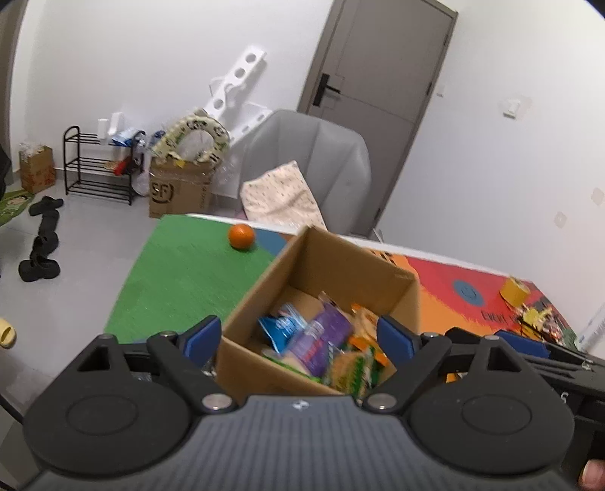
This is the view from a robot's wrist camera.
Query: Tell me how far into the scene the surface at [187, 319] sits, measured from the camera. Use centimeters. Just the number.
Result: 29.8
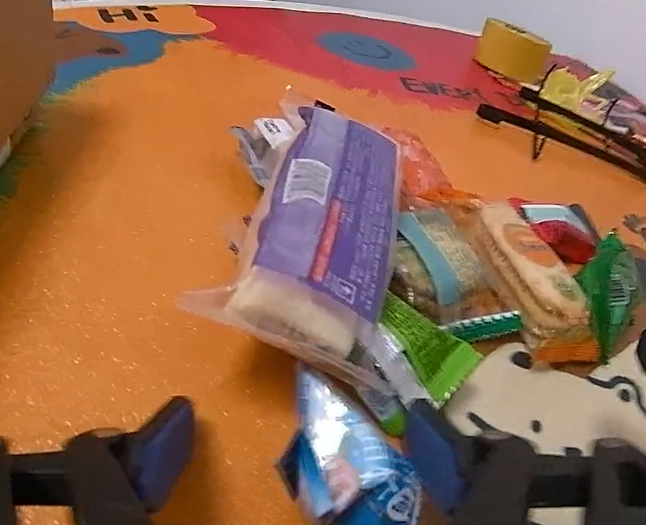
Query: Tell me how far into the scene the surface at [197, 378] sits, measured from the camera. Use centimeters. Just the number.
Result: 17.6
